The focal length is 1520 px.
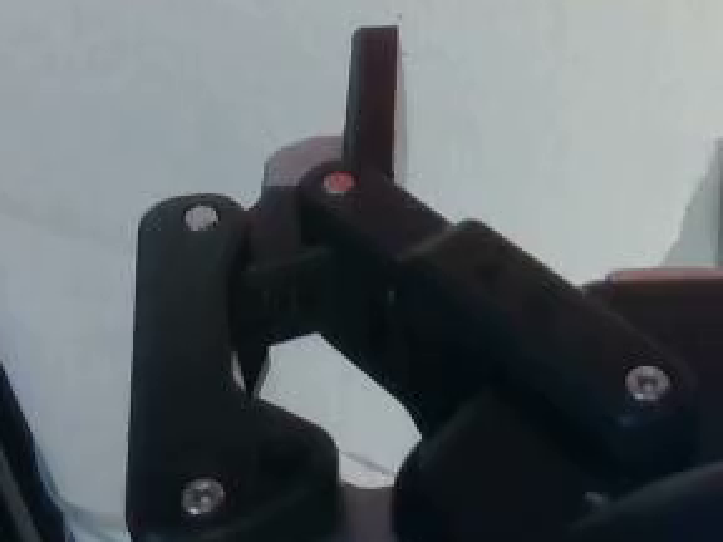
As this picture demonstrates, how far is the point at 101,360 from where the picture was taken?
0.825 metres

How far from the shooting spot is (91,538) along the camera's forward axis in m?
0.940

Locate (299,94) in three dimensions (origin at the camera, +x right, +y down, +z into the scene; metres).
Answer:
(-0.027, -0.079, 0.683)

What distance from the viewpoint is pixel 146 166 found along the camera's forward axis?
72.1 centimetres

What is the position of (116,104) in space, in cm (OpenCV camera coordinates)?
(-10.9, -7.5, 69.5)

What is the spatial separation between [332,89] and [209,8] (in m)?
0.065

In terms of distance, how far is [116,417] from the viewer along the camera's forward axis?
86.0 cm

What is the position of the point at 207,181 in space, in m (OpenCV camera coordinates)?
(-0.072, -0.042, 0.726)

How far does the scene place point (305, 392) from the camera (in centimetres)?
83.0

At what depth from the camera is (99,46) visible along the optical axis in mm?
673

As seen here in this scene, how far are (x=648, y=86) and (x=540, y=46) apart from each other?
0.173 ft

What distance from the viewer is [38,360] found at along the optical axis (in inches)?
32.61

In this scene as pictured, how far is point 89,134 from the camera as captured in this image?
0.710 metres

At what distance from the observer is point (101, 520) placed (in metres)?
0.927
